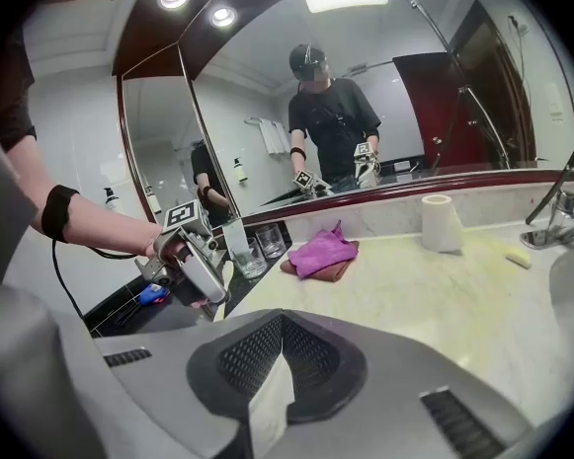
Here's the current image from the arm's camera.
Prompt: For this image, determine the depth of the spot at <330, 245>. (Unit: m) Number only.
Response: 0.373

Prompt: For this image, determine the depth of the spot at <243, 310>. (Unit: m) Number only.
Response: 0.281

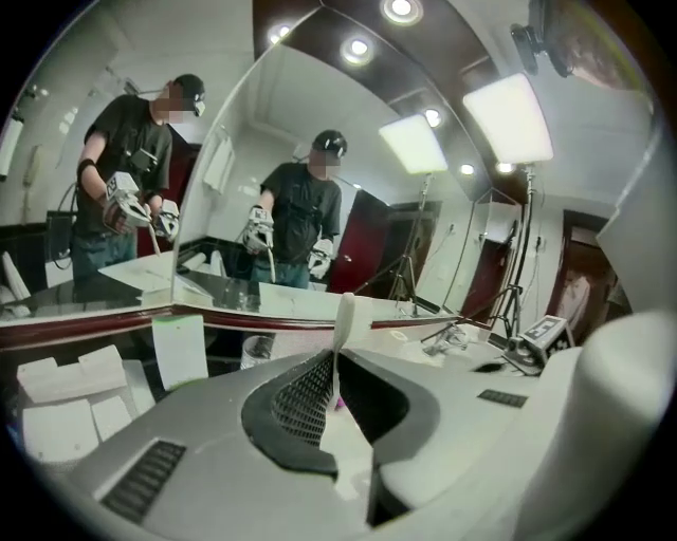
Prompt: For this image, determine the depth of the spot at <223, 136>. (Unit: m) Number only.
Response: 0.740

Prompt: For this image, determine the depth of the spot at <370, 206>. (Unit: m) Number only.
Response: 1.946

